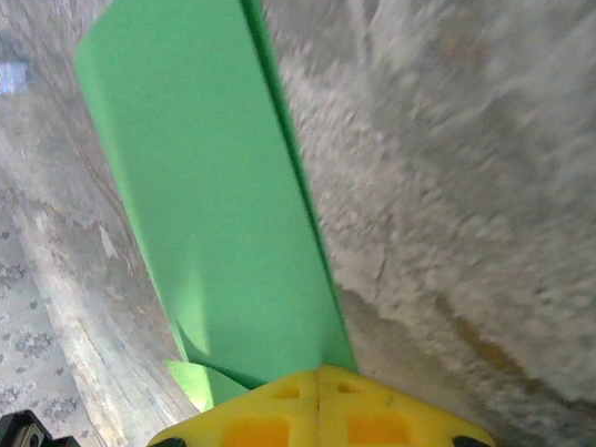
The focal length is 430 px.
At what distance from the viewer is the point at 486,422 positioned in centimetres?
6.3

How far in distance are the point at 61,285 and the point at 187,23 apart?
0.397m

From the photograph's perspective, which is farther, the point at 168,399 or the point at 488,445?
the point at 168,399

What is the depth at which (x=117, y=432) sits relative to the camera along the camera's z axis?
1.497 feet

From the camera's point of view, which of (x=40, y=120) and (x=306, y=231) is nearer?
(x=306, y=231)

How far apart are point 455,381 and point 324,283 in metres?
0.029

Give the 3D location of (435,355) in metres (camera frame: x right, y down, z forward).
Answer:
(0.022, 0.021, 0.067)

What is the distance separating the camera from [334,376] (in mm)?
84

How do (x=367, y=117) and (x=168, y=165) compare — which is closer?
(x=367, y=117)

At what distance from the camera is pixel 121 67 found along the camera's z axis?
128mm

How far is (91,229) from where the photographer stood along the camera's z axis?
9.14 inches

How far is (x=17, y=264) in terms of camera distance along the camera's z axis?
66.6 cm

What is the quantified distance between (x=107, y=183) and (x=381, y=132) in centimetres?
15.1

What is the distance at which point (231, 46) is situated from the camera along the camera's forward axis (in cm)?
8.3

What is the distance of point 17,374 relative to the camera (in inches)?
26.15

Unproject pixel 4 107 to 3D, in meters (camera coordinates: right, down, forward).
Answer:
(-0.222, -0.088, 0.335)

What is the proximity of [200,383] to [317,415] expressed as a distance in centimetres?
10.5

